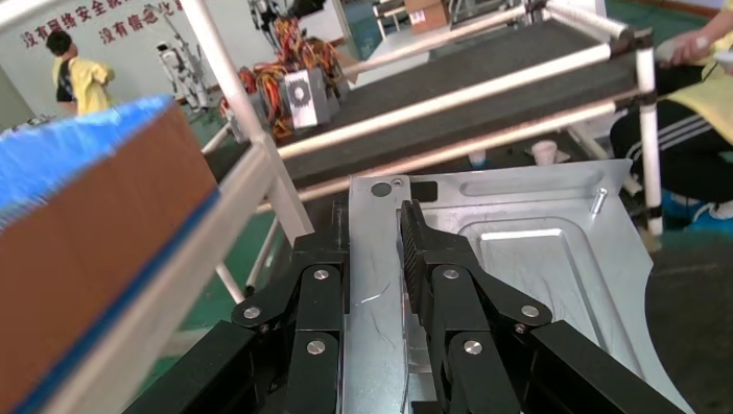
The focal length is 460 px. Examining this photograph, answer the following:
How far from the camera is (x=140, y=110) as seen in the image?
1.229ft

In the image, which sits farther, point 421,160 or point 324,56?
point 324,56

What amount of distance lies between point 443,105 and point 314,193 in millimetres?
346

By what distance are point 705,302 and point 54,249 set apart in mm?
481

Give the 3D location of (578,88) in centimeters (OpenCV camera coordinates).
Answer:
(41.7, -23.4, 91.0)

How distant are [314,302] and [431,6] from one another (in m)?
3.749

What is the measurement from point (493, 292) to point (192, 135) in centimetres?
31.2

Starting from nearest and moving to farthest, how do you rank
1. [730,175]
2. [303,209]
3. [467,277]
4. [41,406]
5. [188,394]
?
[188,394]
[467,277]
[41,406]
[303,209]
[730,175]

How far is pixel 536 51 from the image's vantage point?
3.671 ft

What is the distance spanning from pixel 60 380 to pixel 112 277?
6.1 cm

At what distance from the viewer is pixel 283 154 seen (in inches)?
41.81

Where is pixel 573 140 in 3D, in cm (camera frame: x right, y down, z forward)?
(63.2, -20.4, 141.2)

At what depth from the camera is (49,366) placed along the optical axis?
0.219m

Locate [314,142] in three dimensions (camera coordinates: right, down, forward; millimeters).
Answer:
(-120, -149, 1045)

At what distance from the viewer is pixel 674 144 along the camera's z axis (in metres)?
1.153

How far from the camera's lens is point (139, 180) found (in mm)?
292

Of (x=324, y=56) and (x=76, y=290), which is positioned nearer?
(x=76, y=290)

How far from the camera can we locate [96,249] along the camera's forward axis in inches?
9.89

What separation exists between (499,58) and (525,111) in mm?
307

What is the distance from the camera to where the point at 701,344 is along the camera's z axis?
0.363 meters

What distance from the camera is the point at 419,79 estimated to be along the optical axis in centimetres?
133.1

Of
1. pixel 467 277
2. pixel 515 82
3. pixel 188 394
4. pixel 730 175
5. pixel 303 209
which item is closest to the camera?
pixel 188 394

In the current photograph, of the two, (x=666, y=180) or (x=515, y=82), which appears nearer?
(x=515, y=82)
